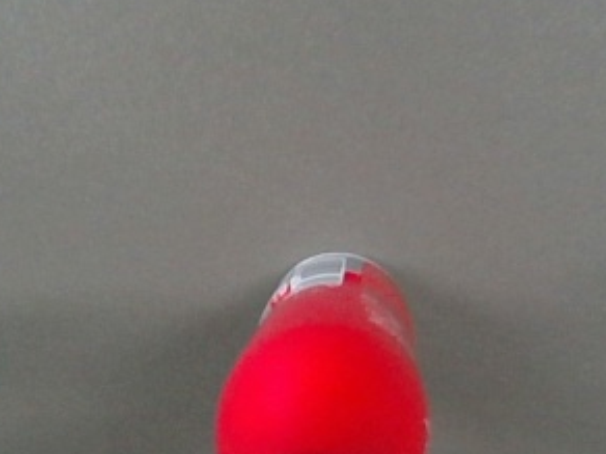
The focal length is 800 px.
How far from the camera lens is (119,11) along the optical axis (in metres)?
0.28

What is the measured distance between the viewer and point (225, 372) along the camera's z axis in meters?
0.30

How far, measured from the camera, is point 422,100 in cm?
28.0

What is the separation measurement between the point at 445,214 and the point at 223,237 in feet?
0.26

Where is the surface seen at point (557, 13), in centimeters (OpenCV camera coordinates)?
(8.6, -7.2, 27.4)

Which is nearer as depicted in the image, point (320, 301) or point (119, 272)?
point (320, 301)

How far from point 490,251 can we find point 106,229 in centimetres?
13.8

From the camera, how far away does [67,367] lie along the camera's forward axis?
298 mm

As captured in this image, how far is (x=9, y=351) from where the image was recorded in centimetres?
29.9

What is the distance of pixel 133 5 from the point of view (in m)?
0.28

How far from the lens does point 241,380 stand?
17.1cm

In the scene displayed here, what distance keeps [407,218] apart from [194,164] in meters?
0.08

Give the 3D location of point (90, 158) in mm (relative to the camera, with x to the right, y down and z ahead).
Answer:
(-74, -23, 288)

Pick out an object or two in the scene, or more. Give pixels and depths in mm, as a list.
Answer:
- coke bottle (316,446): 146 mm

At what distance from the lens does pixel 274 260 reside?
0.29m

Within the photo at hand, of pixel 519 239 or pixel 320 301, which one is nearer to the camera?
pixel 320 301

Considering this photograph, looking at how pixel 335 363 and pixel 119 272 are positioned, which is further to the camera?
pixel 119 272

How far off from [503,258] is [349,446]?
0.15 metres
